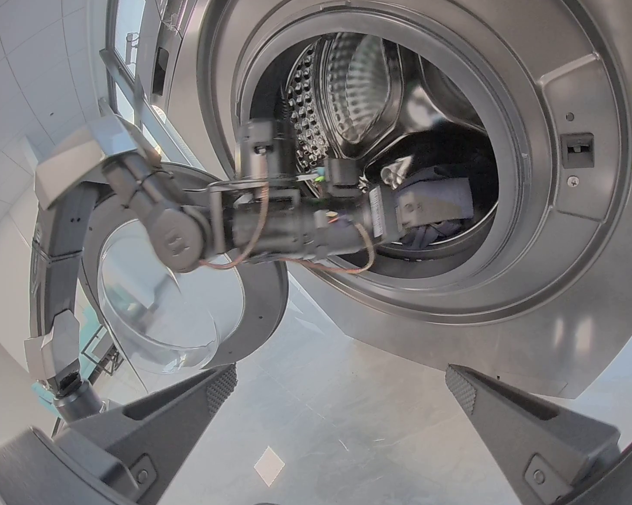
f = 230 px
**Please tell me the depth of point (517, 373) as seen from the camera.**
0.25 m

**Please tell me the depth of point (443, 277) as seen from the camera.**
0.24 m

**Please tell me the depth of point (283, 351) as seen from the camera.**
0.80 m

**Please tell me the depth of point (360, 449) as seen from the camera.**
0.39 m

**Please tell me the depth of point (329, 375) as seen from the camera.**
0.60 m

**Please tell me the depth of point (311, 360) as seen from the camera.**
0.69 m

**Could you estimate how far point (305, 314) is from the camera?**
0.90 m

